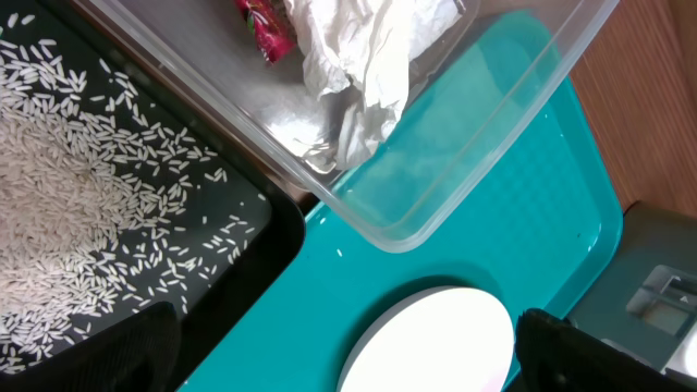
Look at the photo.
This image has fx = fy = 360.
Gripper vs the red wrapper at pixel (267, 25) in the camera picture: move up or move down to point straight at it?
up
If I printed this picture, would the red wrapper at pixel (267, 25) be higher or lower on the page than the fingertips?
higher
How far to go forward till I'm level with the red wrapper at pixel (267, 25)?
about 4.2in
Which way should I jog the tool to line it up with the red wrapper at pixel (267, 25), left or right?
left
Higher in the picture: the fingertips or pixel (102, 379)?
the fingertips
